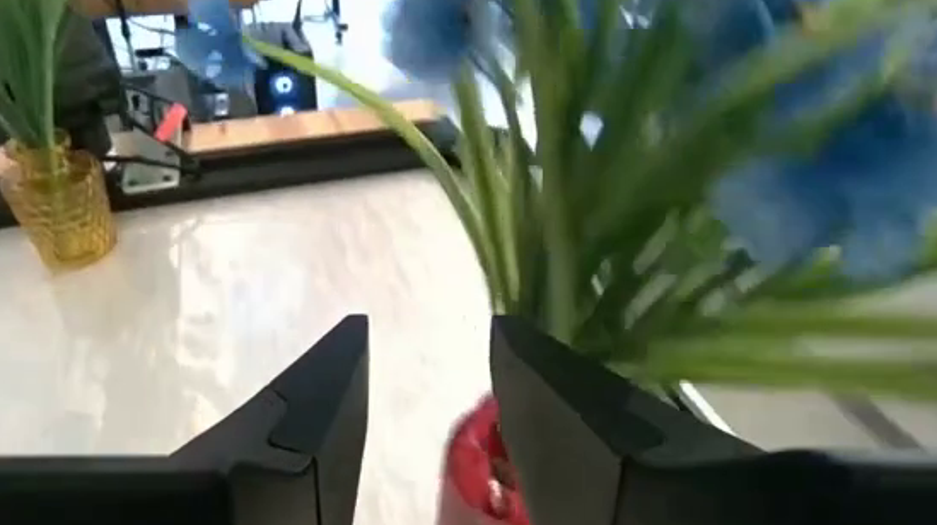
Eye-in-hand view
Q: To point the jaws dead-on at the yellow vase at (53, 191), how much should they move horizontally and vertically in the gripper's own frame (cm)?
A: To line the gripper up with the yellow vase at (53, 191) in its own frame, it should move 27.0 cm left and 5.2 cm down.
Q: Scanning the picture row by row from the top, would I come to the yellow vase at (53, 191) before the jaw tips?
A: Yes.
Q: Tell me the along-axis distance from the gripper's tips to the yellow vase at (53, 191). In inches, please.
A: Along the tool axis, the yellow vase at (53, 191) sits beyond the tool tip by 12.4 in.
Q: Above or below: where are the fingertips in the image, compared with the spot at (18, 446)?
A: In the image, the fingertips are above the spot at (18, 446).
